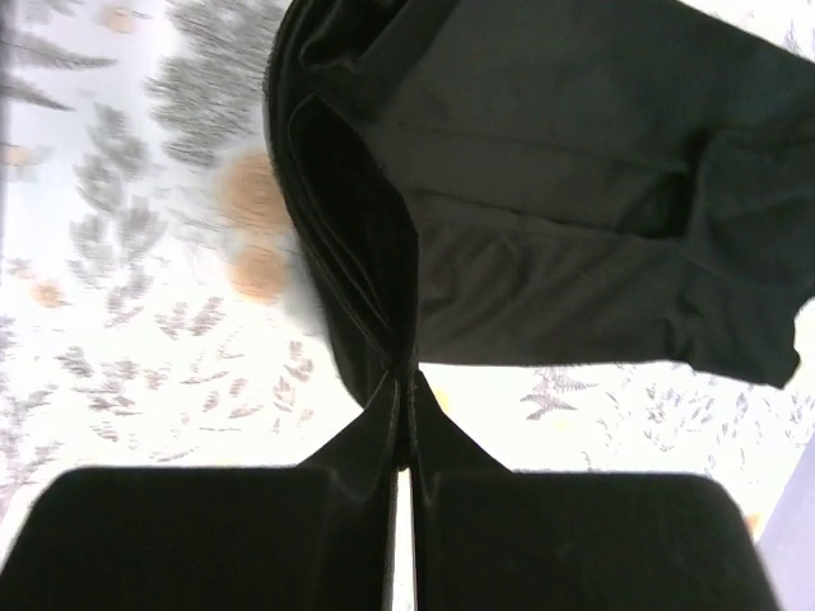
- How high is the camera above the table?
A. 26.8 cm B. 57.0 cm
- A
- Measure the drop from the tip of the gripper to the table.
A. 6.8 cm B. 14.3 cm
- B
